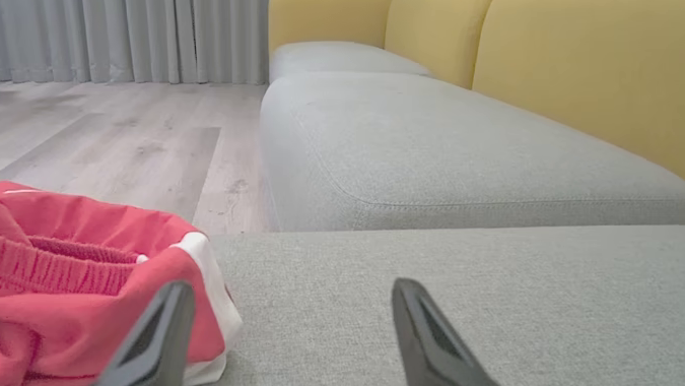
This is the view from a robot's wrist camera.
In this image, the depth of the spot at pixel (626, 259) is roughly 40.6cm.
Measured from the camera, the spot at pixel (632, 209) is 71.7cm away.
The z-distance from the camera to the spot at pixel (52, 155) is 181.8cm.
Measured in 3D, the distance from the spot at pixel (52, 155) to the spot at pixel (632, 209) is 187.1cm.
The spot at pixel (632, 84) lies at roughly 99.0cm from the camera.
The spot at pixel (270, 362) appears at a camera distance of 25.2cm.
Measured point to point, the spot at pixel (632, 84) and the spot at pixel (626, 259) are 70.6cm apart.
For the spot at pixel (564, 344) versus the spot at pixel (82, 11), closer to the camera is the spot at pixel (564, 344).
